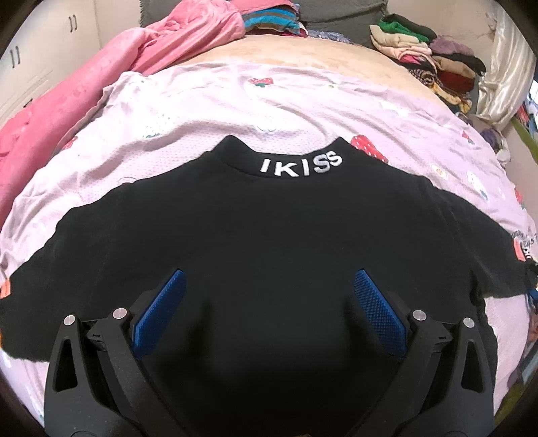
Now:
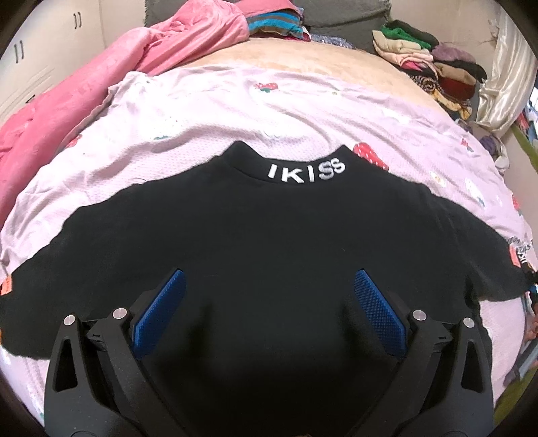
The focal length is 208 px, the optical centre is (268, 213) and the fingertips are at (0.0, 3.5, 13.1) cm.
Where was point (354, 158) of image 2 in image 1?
[351, 150]
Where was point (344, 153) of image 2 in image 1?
[340, 145]
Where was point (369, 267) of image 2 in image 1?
[369, 267]
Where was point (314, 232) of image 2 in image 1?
[309, 228]
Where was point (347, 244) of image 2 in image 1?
[344, 241]
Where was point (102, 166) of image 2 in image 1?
[94, 167]
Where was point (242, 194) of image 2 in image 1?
[233, 190]
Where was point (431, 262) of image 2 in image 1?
[433, 258]
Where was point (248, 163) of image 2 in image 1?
[241, 158]
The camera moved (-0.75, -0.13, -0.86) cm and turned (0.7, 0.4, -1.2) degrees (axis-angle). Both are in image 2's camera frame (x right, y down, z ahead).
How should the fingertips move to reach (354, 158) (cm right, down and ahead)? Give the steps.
Same point in image 1: (351, 150)
Lens distortion: small
With the camera's turn undone = (351, 150) rotated by (-0.7, -0.4, 1.2) degrees = (350, 155)
Disparity in x = 350 - 354 = -4 px, too small to triangulate
Estimated depth ~ 23.1 cm
Right of the camera ~ 10.4 cm
Down from the camera ~ -6.8 cm
From the fingertips = (right, down, depth) - fingertips = (10.4, -6.8, 23.1) - (0.0, 3.5, 13.1) = (10.4, -10.3, 10.0) cm
Between the fingers? no
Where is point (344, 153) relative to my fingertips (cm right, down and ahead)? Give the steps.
Same point in image 1: (340, 145)
Lens distortion: small
With the camera's turn undone = (340, 145) rotated by (-0.7, -0.4, 1.2) degrees = (339, 149)
Disparity in x = 339 - 344 = -5 px, too small to triangulate
Estimated depth ~ 23.4 cm
Right of the camera ~ 9.2 cm
Down from the camera ~ -7.4 cm
From the fingertips = (right, down, depth) - fingertips = (9.2, -7.4, 23.4) - (0.0, 3.5, 13.1) = (9.2, -10.9, 10.3) cm
Between the fingers? no
